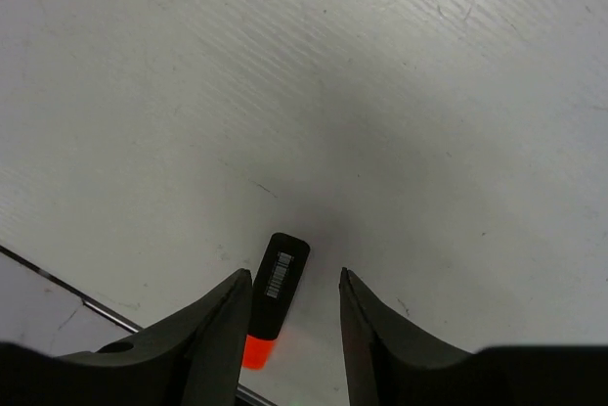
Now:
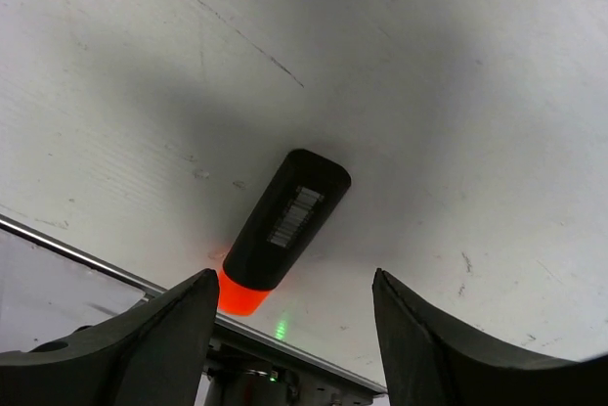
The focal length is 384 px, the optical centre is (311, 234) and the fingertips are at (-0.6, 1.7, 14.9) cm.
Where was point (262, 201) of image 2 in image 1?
[260, 267]
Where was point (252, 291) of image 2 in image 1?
[260, 340]
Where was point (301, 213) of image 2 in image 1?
[282, 270]
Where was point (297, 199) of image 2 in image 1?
[279, 261]
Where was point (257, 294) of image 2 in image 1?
[264, 344]
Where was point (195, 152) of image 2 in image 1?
[221, 242]
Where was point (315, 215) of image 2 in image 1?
[291, 271]
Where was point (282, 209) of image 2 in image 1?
[271, 269]
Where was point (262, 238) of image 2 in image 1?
[262, 292]
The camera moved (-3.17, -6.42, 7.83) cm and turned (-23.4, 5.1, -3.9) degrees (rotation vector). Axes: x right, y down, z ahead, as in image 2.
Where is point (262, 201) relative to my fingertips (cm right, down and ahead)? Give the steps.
In image 1: (260, 267)
Lens distortion: small
With the camera's turn undone = (260, 267) rotated by (23.4, -5.1, 3.9) degrees = (224, 100)
Shift in y = 100 − 201 = -101 px
Pixels from centre = 100 − 234 = -134 px
Depth = (focal length × move down − pixels from centre × move ahead) ÷ shift = (384 × (-6.42) − (-134) × 7.83) ÷ (-101) = (-2465.28 − (-1049.22)) ÷ (-101) = -1416.06 ÷ (-101) = 14.0 cm
Right of the camera = (x − centre x) × depth ÷ focal length = (262 − 311) × 14.0 ÷ 384 = -1.8 cm
Down from the camera = (y − centre y) × depth ÷ focal length = (201 − 234) × 14.0 ÷ 384 = -1.2 cm
From the fingertips = (right, down, depth) − fingertips = (-1.8, -1.2, 14.0) − (-0.6, 1.7, 14.9) = (-1.2, -2.9, -0.9) cm
Is that point where the fingertips would close? no
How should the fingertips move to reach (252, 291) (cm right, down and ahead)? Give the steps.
In image 1: (260, 340)
Lens distortion: small
With the camera's turn undone = (260, 340) rotated by (23.4, -5.1, 3.9) degrees = (224, 176)
Shift in y = 176 − 291 = -115 px
Pixels from centre = 176 − 234 = -58 px
Depth = (focal length × move down − pixels from centre × move ahead) ÷ shift = (384 × (-6.42) − (-58) × 7.83) ÷ (-115) = (-2465.28 − (-454.14)) ÷ (-115) = -2011.14 ÷ (-115) = 17.5 cm
Right of the camera = (x − centre x) × depth ÷ focal length = (252 − 311) × 17.5 ÷ 384 = -2.7 cm
Down from the camera = (y − centre y) × depth ÷ focal length = (291 − 234) × 17.5 ÷ 384 = 2.6 cm
From the fingertips = (right, down, depth) − fingertips = (-2.7, 2.6, 17.5) − (-0.6, 1.7, 14.9) = (-2.1, 0.9, 2.6) cm
Is that point where the fingertips would close? no
